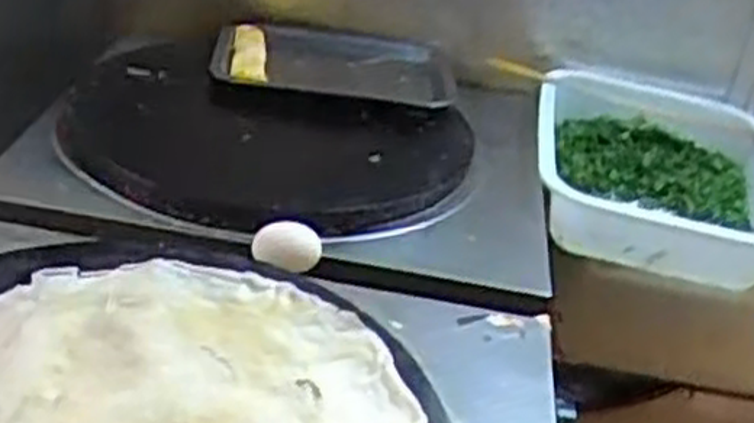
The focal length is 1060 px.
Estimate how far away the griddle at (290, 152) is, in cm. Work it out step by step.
Edge pixels: (69, 95), (450, 195)
Actual size ≈ 38.3 cm
Apparent size = √((450 − 69)² + (195 − 95)²) = 394 px
Depth = focal length × actual size ÷ apparent size = 1060 × 38.3 ÷ 394 = 103.0 cm
